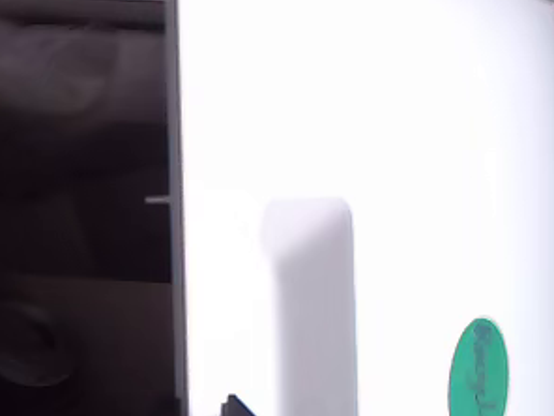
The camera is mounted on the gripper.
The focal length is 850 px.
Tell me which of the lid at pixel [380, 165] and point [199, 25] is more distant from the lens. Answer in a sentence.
Given the lid at pixel [380, 165] and point [199, 25], the farther one from the lens is the lid at pixel [380, 165].
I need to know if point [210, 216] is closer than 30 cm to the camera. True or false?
True.
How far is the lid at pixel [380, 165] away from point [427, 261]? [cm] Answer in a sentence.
The segment joining the lid at pixel [380, 165] and point [427, 261] has a length of 3.1 cm.
